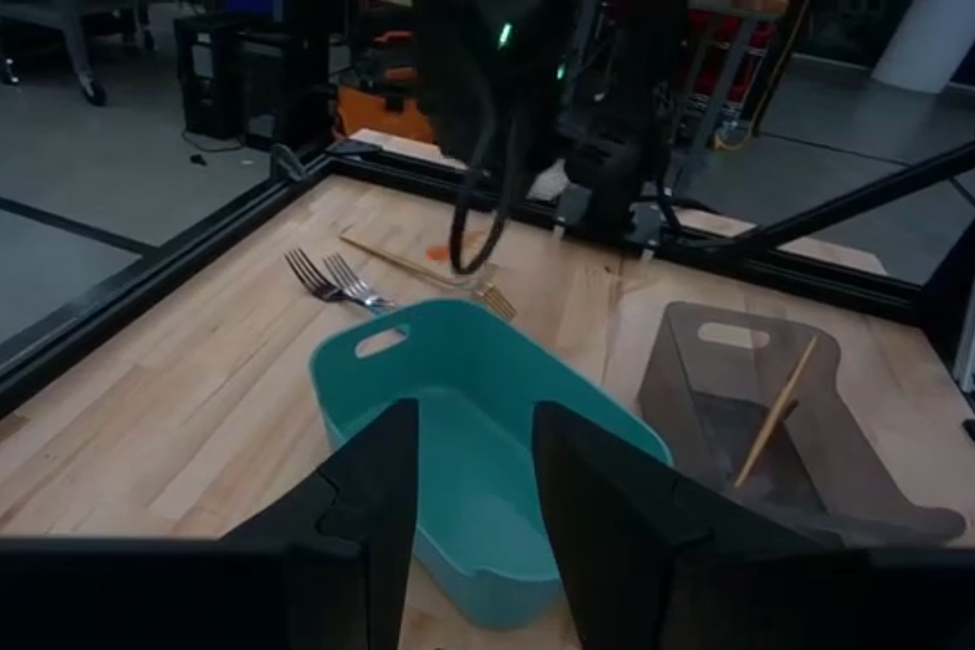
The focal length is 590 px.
Query: How far are the pincers' tips from the teal tray at (475, 372) in inches? No need to be exact. Format: JSON
Result: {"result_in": 14}
Query: Looking at the image, is the wooden stick at (777, 412) situated on the gripper's left or right? Format: JSON
Result: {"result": "right"}
